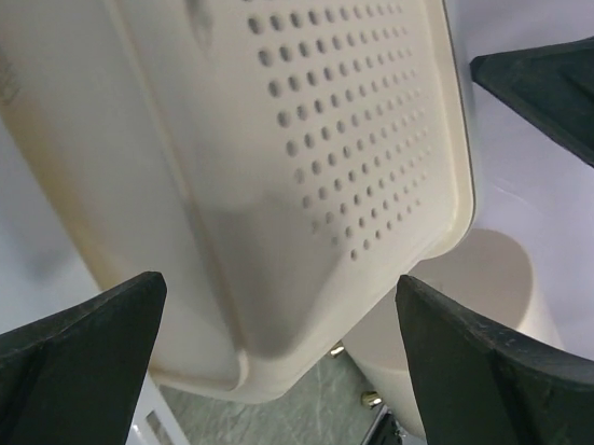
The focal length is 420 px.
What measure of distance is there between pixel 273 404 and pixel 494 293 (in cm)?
27.3

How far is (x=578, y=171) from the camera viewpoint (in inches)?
21.80

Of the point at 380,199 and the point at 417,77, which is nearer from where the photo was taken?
the point at 380,199

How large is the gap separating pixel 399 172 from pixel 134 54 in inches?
4.98

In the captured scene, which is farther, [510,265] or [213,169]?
[510,265]

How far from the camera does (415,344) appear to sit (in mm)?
129

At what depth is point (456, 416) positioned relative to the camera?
9.9 cm

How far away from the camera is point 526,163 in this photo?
0.583 metres

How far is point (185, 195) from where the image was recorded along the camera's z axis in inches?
5.27

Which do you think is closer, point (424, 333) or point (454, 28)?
point (424, 333)

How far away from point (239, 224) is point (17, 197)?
0.108m

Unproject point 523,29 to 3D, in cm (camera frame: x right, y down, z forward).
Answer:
(27.9, -23.8, 52.1)

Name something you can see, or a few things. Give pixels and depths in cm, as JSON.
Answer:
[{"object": "container", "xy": [307, 153], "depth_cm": 15.8}]

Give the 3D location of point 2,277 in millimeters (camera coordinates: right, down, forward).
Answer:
(-128, 24, 180)

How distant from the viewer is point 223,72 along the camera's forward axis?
0.438ft

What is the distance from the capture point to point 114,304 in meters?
0.104

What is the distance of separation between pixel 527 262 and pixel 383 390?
0.223 metres

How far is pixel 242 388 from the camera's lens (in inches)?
6.11
